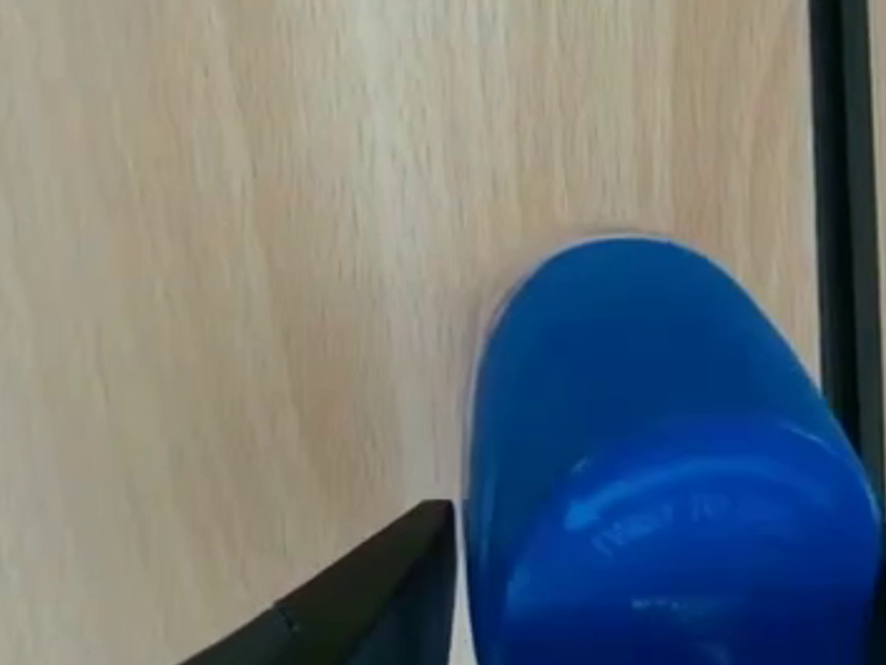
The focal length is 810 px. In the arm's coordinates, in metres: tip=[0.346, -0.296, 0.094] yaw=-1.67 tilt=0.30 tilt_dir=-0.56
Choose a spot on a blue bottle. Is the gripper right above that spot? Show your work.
Blue bottle: pixel (671, 560)
Where the gripper would land: (617, 544)
Error right in the image ≈ -0.003 m
Error up in the image ≈ 0.007 m
Image right, in the arm's axes = (cos(yaw), sin(yaw)) = (cos(-1.67), sin(-1.67)) = (-0.099, -0.995)
Image up, in the arm's axes = (-sin(yaw), cos(yaw)) = (0.995, -0.099)
Move = error right * image right + error up * image up = -0.003 * (-0.099, -0.995) + 0.007 * (0.995, -0.099) = (0.007, 0.002) m
Goal = tip + move = (0.346, -0.296) + (0.007, 0.002) = (0.353, -0.294) m
Distance to move = sqrt(0.007^2 + 0.002^2) = 0.007 m
Lined up (within 0.02 m)? 0.007 < 0.02, so yes
